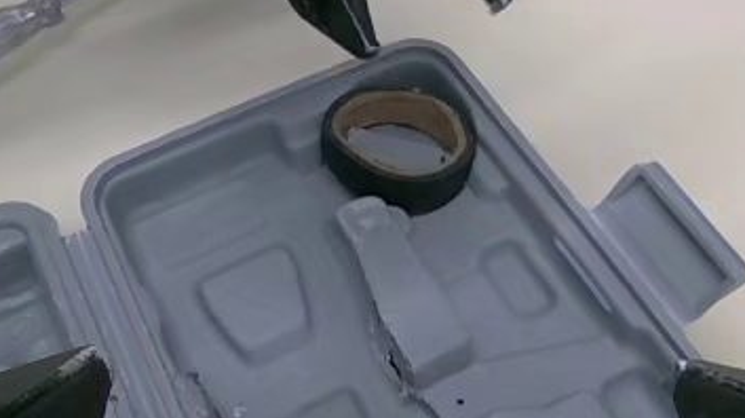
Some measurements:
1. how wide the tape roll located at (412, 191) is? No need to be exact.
0.04 m
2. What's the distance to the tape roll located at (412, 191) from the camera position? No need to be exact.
0.23 m
